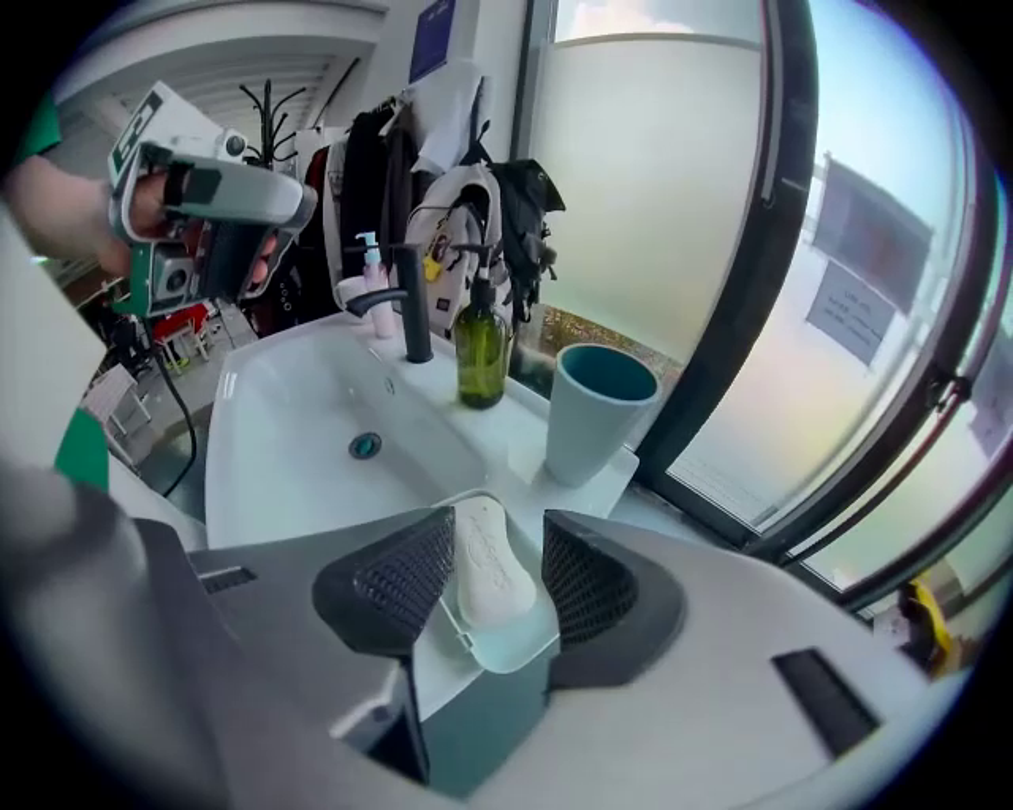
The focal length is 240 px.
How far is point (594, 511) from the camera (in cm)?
20.6
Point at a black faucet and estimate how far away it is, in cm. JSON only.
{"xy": [405, 253], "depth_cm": 27.5}
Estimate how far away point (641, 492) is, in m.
1.023
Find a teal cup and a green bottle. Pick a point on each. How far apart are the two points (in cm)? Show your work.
Teal cup: pixel (592, 369), depth ≈ 19.9 cm
Green bottle: pixel (480, 329), depth ≈ 24.5 cm
Gap in the image plane ≈ 11.2 cm
Depth gap = 24.5 - 19.9 = 4.6 cm
Straight-line distance = sqrt(gap in the image plane^2 + depth gap^2) = sqrt(11.2^2 + 4.6^2) = 12.1 cm
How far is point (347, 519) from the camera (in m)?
0.295
